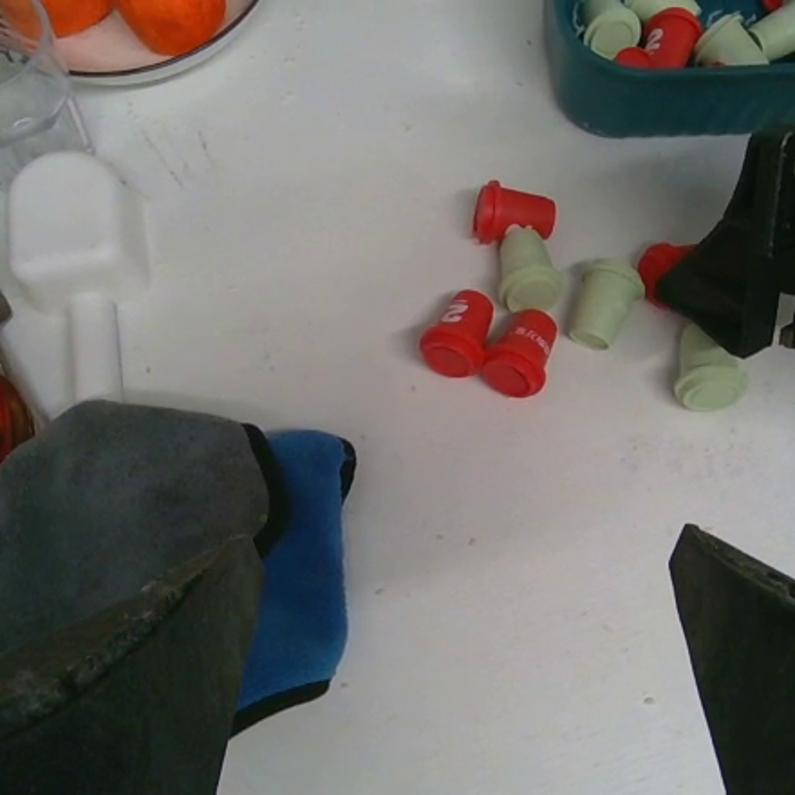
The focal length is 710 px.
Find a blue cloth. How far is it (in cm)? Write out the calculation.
Location: (300, 633)
Edge pixels: (287, 707), (319, 433)
Size in the image = √((319 - 287)² + (707 - 433)²) = 276 px
Actual size ≈ 13.4 cm
Distance = focal length × actual size / size in the image = 710 × 13.4 / 276 = 34.5 cm
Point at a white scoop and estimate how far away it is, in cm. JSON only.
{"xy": [80, 262], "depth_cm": 38.3}
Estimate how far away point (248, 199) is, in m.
0.441
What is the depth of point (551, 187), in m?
0.445
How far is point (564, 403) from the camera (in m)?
0.396
